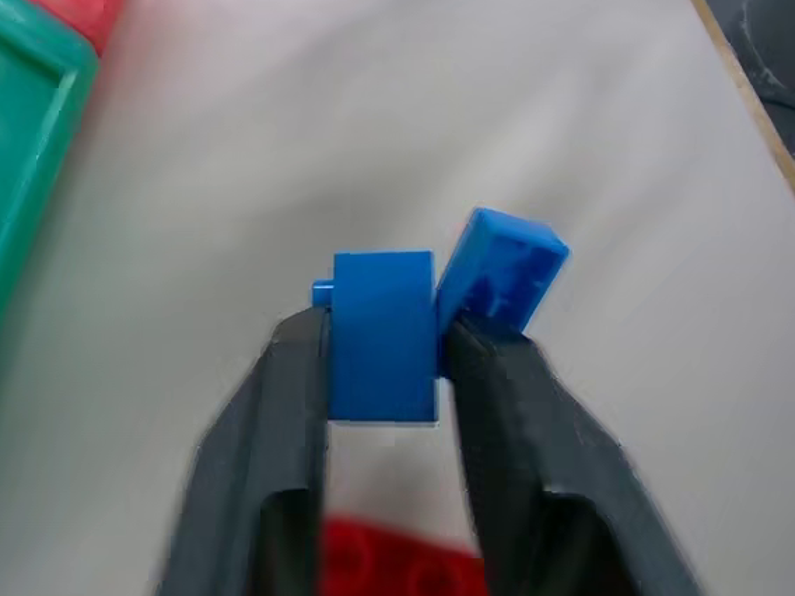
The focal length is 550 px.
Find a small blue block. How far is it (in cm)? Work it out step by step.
Location: (507, 260)
Opposite edges: (451, 259), (539, 303)
Size in pixels = √((539 - 451)² + (303 - 259)²) = 98 px
True size ≈ 1.6 cm
Distance = focal length × true size / size in pixels = 550 × 1.6 / 98 = 9.0 cm
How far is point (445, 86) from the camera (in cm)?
18.0
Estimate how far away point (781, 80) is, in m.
0.167
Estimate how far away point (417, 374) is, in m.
0.095
